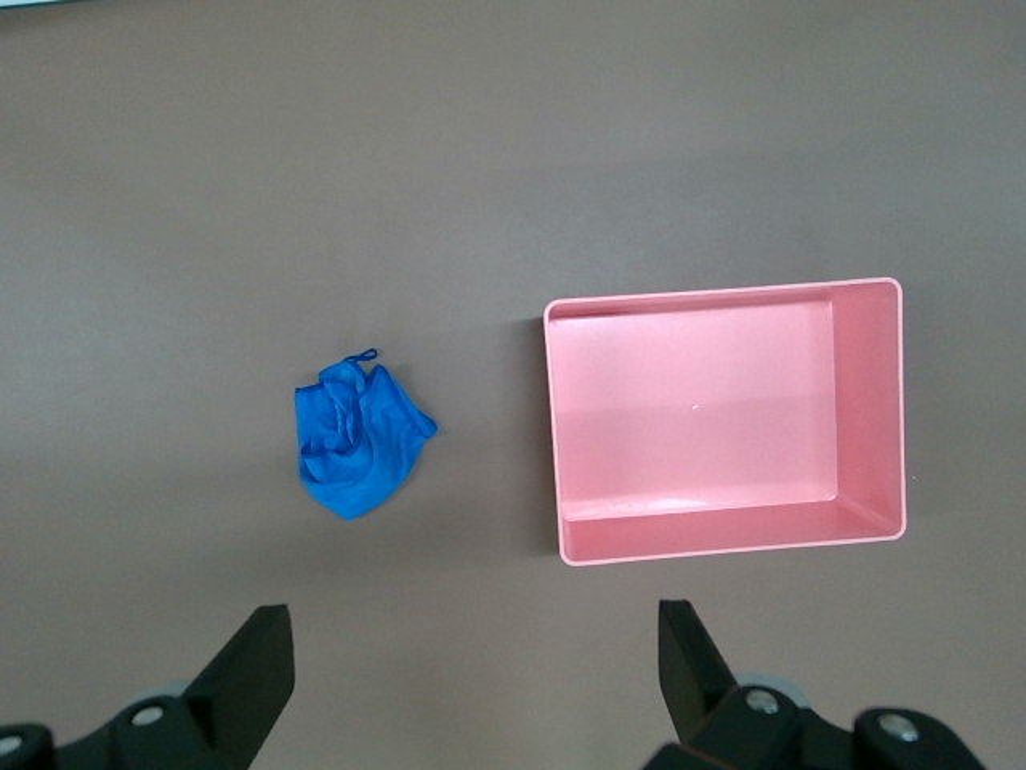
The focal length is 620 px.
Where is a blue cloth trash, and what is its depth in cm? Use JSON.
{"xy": [361, 429], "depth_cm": 61.9}
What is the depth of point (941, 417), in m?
0.651
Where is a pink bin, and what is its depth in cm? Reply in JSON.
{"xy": [728, 421], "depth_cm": 64.6}
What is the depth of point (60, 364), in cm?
63.4
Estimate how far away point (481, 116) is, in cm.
61.6
